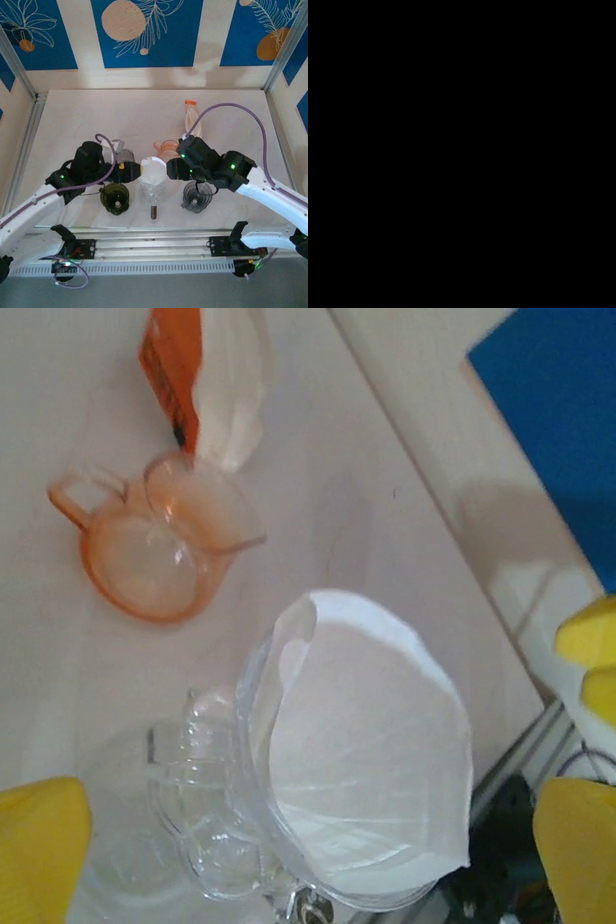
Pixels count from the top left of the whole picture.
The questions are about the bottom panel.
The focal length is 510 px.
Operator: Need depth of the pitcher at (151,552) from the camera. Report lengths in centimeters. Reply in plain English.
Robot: The z-distance from the camera to the pitcher at (151,552) is 38.6 cm.
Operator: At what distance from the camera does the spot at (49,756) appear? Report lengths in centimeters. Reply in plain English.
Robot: The spot at (49,756) appears at a camera distance of 28.3 cm.
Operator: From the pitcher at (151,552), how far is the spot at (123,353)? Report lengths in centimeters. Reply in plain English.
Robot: distance from the pitcher at (151,552) to the spot at (123,353) is roughly 21.2 cm
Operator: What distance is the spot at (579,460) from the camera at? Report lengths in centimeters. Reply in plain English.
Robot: The distance between the lens and the spot at (579,460) is 66.3 cm.
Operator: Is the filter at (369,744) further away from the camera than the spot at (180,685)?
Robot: no
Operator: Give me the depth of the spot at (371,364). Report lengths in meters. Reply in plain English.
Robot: The range from the camera to the spot at (371,364) is 0.807 m.
